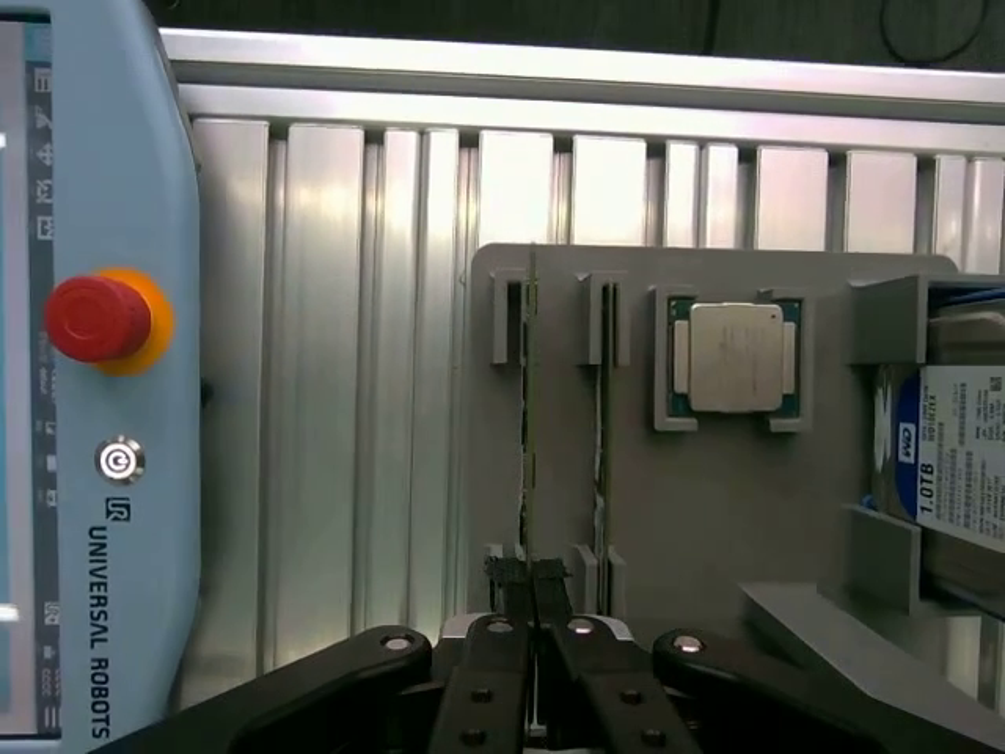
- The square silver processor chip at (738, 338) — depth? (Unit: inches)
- About 9.6 inches.
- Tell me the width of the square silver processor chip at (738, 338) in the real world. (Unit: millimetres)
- About 39 millimetres.
